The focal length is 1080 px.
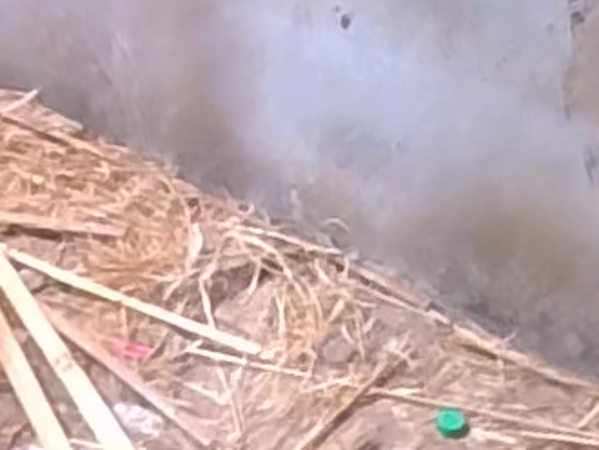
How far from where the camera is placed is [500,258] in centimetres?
123.1

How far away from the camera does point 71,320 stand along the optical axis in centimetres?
135.0

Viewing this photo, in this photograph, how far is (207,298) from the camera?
1373mm

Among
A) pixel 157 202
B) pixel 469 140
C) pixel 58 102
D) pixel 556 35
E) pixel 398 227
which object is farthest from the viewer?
pixel 58 102

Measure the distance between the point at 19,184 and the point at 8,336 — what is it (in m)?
0.361

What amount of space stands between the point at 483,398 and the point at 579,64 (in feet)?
1.313

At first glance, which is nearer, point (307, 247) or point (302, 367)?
point (302, 367)

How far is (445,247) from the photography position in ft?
4.226

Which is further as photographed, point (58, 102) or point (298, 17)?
point (58, 102)

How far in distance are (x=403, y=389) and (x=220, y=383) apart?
0.211 m

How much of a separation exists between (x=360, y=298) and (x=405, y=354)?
107mm

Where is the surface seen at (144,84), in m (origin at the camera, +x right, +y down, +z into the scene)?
(-0.225, -0.204, 1.564)

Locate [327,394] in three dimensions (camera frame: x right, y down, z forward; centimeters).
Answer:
(3.2, 19.1, 123.2)

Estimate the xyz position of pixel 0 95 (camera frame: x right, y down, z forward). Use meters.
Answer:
(-0.493, -0.214, 1.776)

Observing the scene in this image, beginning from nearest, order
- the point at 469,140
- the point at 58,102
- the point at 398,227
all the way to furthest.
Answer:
the point at 469,140 < the point at 398,227 < the point at 58,102

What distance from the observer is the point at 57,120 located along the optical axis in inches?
66.79

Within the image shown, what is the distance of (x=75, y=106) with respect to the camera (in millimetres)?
1686

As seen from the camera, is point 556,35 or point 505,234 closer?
point 556,35

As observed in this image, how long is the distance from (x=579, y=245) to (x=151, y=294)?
0.536 meters

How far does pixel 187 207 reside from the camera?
1.500 metres

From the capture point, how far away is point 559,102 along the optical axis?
42.35 inches

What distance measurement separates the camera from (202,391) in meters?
1.253

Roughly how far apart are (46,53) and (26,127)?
0.128m
